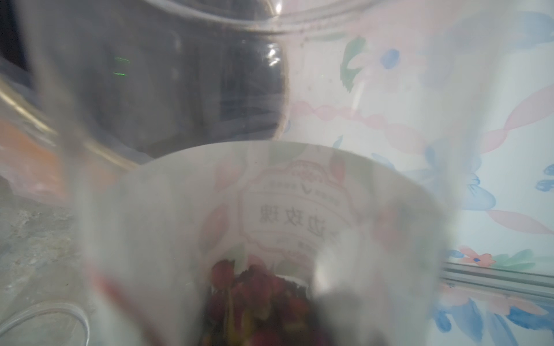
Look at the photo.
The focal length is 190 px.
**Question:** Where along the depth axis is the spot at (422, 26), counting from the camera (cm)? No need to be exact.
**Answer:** Somewhere near 26 centimetres.

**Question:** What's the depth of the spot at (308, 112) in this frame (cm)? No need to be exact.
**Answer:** 41 centimetres.

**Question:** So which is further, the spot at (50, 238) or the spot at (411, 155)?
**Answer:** the spot at (411, 155)

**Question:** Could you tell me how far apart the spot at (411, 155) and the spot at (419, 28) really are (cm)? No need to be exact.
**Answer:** Roughly 20 centimetres in a straight line.

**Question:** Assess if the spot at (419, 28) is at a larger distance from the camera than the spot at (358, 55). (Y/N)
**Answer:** N.

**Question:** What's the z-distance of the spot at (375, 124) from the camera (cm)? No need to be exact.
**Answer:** Looks like 37 centimetres.

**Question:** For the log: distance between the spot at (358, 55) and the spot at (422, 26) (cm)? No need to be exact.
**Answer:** 8 centimetres or so.

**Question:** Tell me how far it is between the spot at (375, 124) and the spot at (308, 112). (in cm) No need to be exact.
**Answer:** About 13 centimetres, straight-line.

